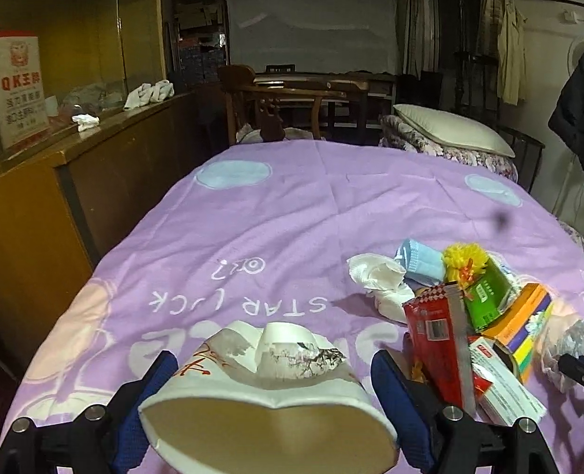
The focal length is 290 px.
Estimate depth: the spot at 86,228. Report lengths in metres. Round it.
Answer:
0.34 m
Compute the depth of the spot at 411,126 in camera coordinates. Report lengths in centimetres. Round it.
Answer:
130 cm
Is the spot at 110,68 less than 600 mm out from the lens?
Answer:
no
